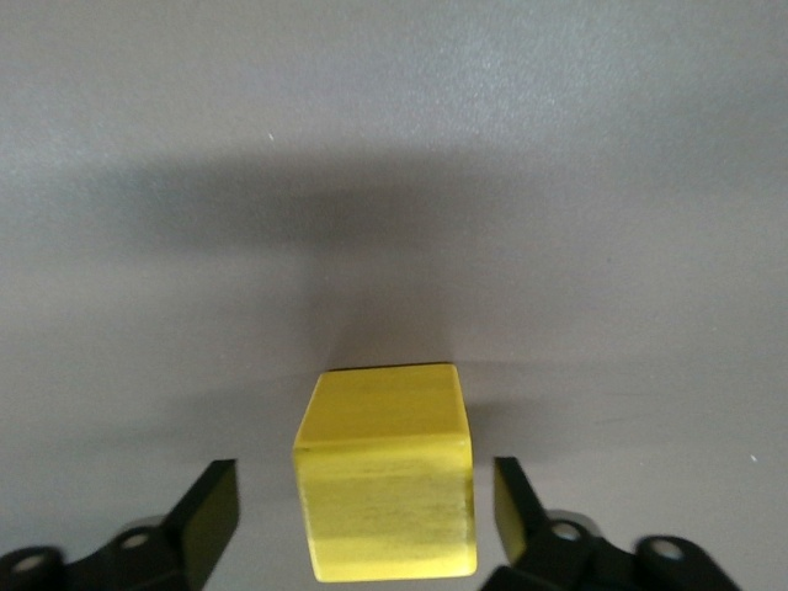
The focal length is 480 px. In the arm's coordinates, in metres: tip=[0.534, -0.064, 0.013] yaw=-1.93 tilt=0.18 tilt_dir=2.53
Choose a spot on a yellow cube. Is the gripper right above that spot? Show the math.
Yellow cube: at (382, 450)
Going straight down, the gripper lands at: (365, 470)
Error right in the picture ≈ 0.007 m
Error up in the picture ≈ 0.026 m
Picture right, in the arm's axes = (cos(yaw), sin(yaw)) = (cos(-1.93), sin(-1.93)) = (-0.352, -0.936)
Picture up, in the arm's axes = (-sin(yaw), cos(yaw)) = (0.936, -0.352)
Move = error right × picture right + error up × picture up = 0.007 × (-0.352, -0.936) + 0.026 × (0.936, -0.352) = (0.022, -0.016) m
New position = tip + move = (0.534, -0.064) + (0.022, -0.016) = (0.556, -0.080) m
Distance to move = √(0.022² + (-0.016)²) = 0.027 m
Lined up (within 0.02 m)? 0.027 ≥ 0.02, so no
